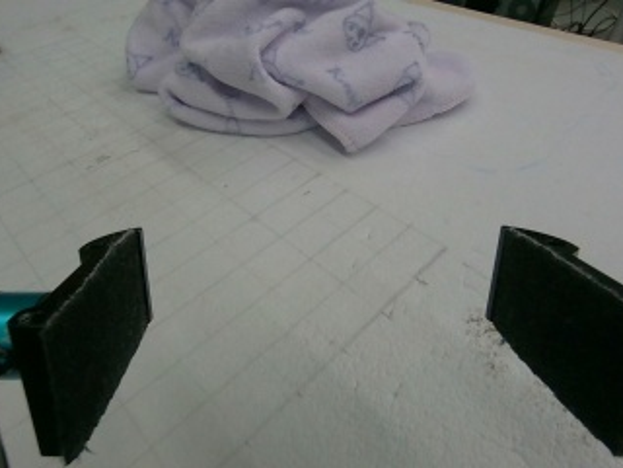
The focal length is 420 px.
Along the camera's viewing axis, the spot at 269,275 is 0.18 m out.
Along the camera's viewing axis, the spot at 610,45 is 0.35 m out.
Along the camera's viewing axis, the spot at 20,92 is 0.30 m out.
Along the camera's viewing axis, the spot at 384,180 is 0.23 m out.
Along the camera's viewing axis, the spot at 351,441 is 0.14 m out.
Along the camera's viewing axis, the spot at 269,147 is 0.25 m out.
